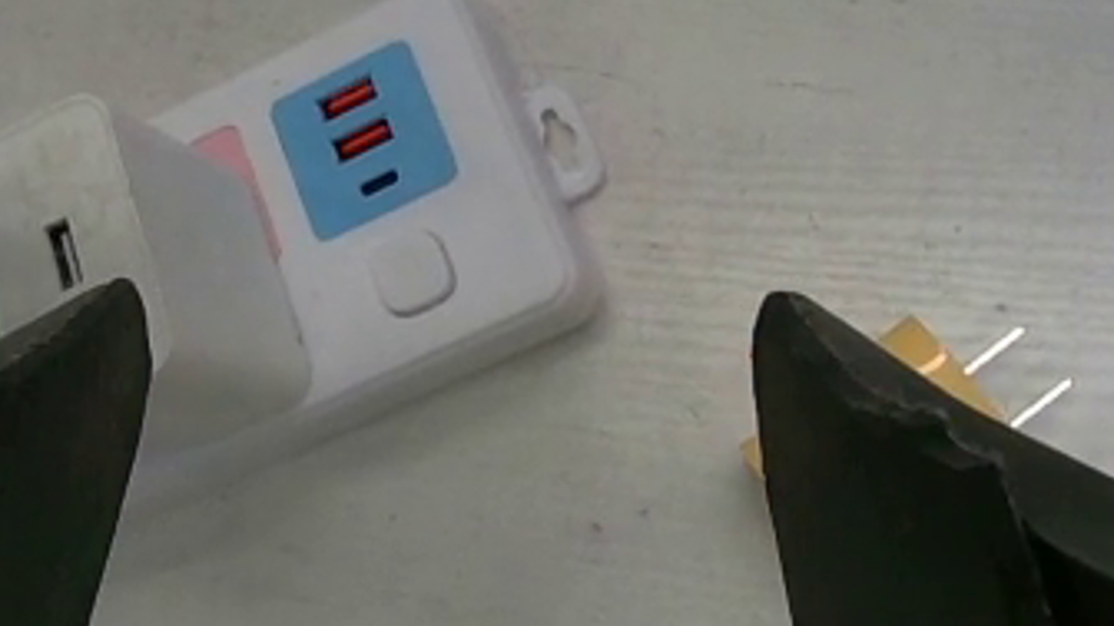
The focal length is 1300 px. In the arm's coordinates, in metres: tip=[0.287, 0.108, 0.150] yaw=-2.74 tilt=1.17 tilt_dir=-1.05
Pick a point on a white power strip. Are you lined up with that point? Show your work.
White power strip: at (416, 177)
Where the gripper would land if lowered straight down: (645, 421)
Gap right in the picture ≈ -0.042 m
Gap up in the picture ≈ 0.047 m
Picture right, in the arm's axes = (cos(yaw), sin(yaw)) = (cos(-2.74), sin(-2.74)) = (-0.920, -0.391)
Picture up, in the arm's axes = (-sin(yaw), cos(yaw)) = (0.391, -0.920)
Move = gap right × picture right + gap up × picture up = -0.042 × (-0.920, -0.391) + 0.047 × (0.391, -0.920) = (0.057, -0.027) m
Goal = tip + move = (0.287, 0.108) + (0.057, -0.027) = (0.344, 0.081) m
Distance to move = √(0.057² + (-0.027)²) = 0.063 m
Lined up (within 0.02 m)? 0.063 ≥ 0.02, so no
